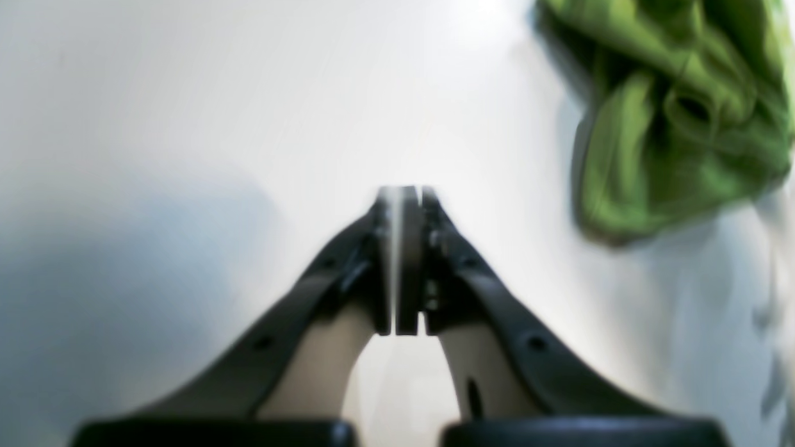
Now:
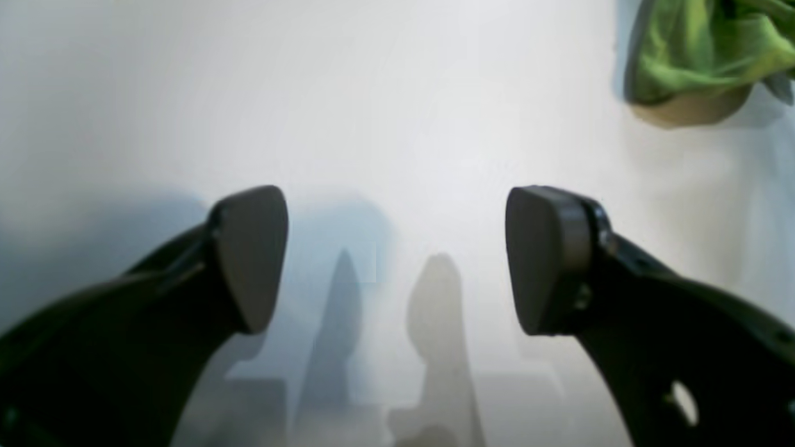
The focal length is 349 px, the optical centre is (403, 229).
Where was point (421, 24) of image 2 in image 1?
[377, 130]
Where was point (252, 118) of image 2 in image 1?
[194, 201]
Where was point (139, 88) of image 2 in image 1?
[79, 155]
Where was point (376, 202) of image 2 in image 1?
hidden
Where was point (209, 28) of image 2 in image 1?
[166, 104]
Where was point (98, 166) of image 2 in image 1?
[17, 233]
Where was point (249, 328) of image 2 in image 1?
on the gripper
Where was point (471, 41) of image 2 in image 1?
[423, 152]
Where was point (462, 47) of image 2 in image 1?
[414, 156]
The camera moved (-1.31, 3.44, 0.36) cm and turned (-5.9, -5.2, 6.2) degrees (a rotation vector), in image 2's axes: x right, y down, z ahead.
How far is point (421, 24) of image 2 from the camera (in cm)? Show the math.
In image 1: (377, 130)
Lens distortion: small
With the camera's turn undone = (377, 130) rotated by (5.9, 5.2, -6.2) degrees = (395, 92)
Shift in y = 92 - 24 = 68 px
Pixels from centre = 92 - 229 = -137 px
Depth = (focal length * move down - pixels from centre * move ahead) / shift = (349 * 3.44 - (-137) * 0.36) / 68 = (1200.56 - (-49.32)) / 68 = 1249.88 / 68 = 18.4 cm
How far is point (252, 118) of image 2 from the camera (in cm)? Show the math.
In image 1: (194, 201)
Lens distortion: small
With the camera's turn undone = (194, 201) rotated by (5.9, 5.2, -6.2) degrees = (229, 187)
Shift in y = 187 - 118 = 69 px
Pixels from centre = 187 - 229 = -42 px
Depth = (focal length * move down - pixels from centre * move ahead) / shift = (349 * 3.44 - (-42) * 0.36) / 69 = (1200.56 - (-15.12)) / 69 = 1215.68 / 69 = 17.6 cm
